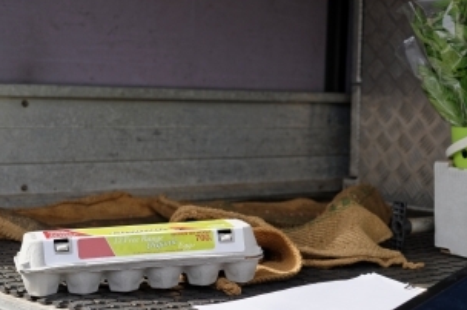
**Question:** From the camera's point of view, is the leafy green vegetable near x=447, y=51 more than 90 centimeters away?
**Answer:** Yes.

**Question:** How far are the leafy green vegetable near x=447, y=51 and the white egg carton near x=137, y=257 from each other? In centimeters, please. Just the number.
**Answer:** 59

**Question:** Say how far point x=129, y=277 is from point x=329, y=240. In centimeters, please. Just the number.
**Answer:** 38

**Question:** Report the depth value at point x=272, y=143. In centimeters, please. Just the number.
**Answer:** 265

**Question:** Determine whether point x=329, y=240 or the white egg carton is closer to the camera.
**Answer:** white egg carton

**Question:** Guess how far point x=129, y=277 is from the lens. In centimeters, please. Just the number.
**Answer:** 177

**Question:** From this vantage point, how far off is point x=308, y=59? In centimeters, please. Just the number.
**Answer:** 272

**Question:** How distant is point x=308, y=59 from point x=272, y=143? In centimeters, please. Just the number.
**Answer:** 19

